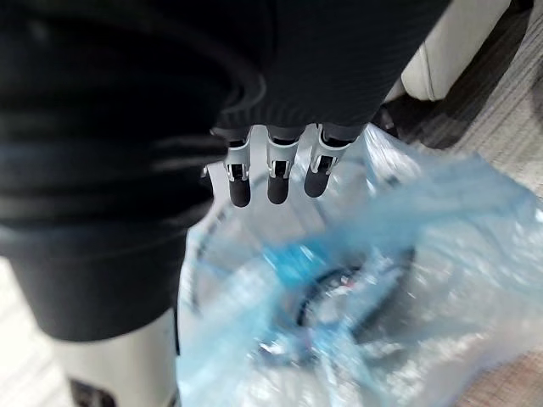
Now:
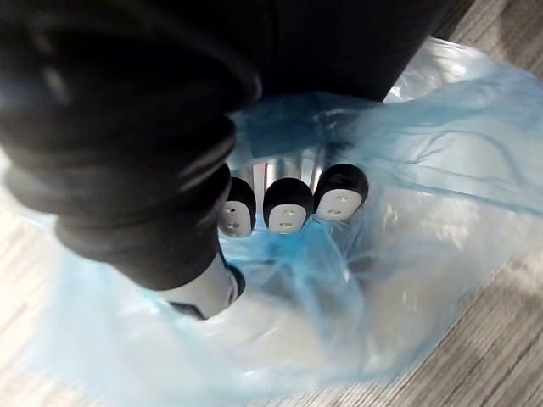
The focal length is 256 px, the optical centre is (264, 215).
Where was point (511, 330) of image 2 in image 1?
out of view
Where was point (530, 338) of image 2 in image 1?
out of view
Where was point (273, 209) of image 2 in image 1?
moved
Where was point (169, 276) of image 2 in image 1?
on the gripper
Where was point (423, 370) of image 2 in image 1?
out of view
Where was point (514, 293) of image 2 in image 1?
out of view
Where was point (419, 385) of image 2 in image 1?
out of view
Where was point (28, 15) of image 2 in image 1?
on the gripper
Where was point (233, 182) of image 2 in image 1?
on the gripper
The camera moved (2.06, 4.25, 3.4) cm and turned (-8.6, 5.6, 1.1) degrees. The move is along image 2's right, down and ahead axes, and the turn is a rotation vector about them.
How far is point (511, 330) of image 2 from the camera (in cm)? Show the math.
In image 1: out of view, so can't triangulate
Depth by eye ≈ 24.8 cm
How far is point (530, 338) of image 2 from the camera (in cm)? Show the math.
In image 1: out of view, so can't triangulate
Depth by eye ≈ 24.0 cm
